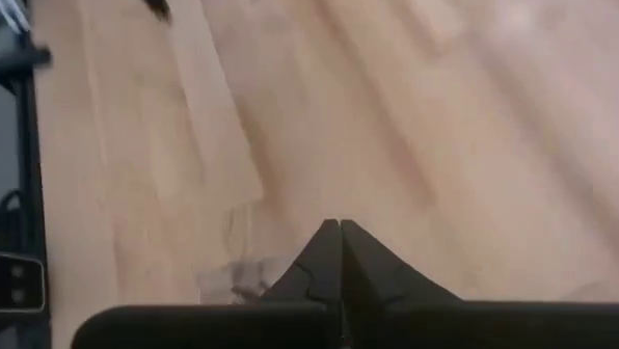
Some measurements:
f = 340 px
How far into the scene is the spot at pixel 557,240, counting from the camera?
Approx. 0.281 meters.
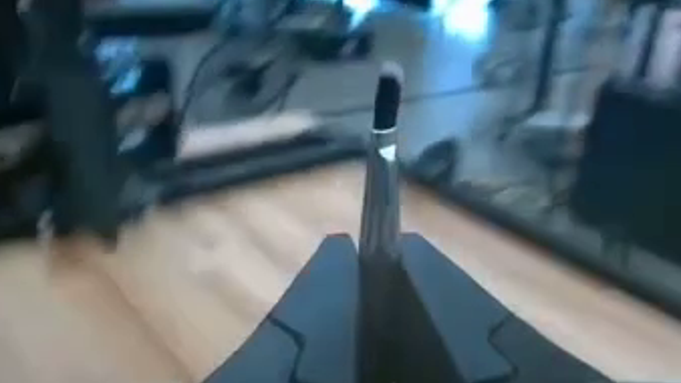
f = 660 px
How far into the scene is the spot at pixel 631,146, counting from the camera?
Approx. 2.438 meters.
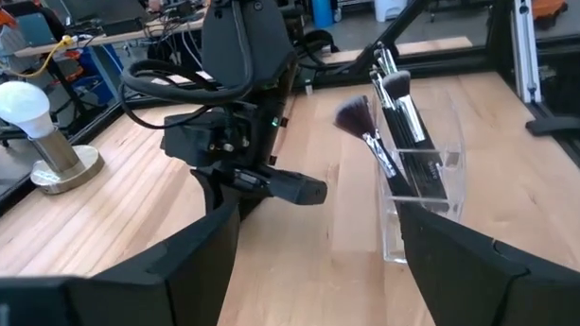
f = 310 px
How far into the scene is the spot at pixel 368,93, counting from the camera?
Approx. 0.516 meters.
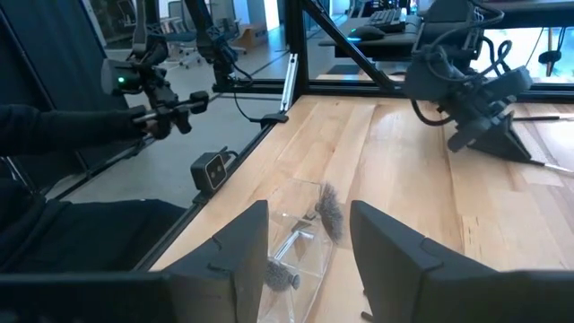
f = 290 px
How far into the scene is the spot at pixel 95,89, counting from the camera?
Approx. 2.068 meters.
